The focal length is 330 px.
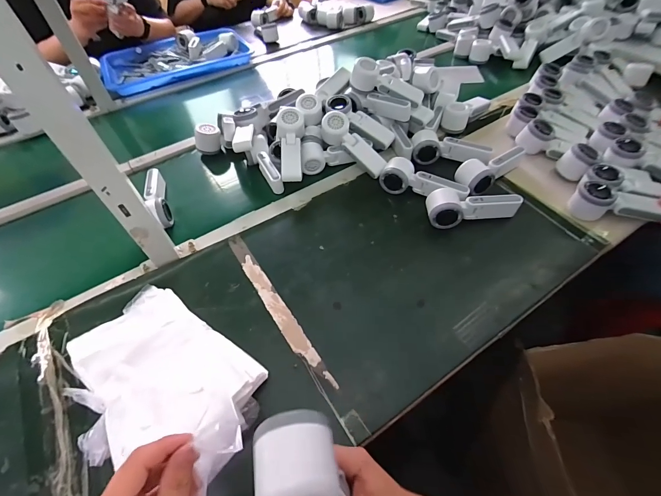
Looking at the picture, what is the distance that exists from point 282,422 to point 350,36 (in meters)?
1.406

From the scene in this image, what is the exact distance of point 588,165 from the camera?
0.608 m

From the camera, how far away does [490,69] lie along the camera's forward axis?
1047 mm

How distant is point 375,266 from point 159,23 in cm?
136.0

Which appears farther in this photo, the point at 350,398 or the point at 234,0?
the point at 234,0

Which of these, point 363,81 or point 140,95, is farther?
point 140,95

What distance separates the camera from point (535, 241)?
57.5 cm

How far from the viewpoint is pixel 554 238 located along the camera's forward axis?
1.869 feet

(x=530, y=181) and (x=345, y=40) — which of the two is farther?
(x=345, y=40)

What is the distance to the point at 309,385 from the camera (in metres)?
0.446

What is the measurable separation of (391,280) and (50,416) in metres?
0.518

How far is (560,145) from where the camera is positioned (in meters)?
0.687

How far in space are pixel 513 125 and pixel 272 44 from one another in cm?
91.6

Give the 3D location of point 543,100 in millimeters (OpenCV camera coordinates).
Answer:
(487, -337, 746)

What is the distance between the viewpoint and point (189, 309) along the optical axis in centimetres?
49.4

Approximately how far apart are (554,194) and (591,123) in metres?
0.287

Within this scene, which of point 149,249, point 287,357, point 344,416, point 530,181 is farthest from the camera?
point 530,181

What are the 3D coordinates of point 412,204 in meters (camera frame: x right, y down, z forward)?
(0.162, -0.086, 0.645)

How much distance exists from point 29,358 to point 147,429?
286 millimetres

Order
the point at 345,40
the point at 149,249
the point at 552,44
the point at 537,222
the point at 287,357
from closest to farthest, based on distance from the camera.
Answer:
the point at 287,357, the point at 149,249, the point at 537,222, the point at 552,44, the point at 345,40

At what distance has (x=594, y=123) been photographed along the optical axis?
758 millimetres

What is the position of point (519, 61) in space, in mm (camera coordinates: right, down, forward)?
(536, -528, 924)

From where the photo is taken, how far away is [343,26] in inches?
49.77
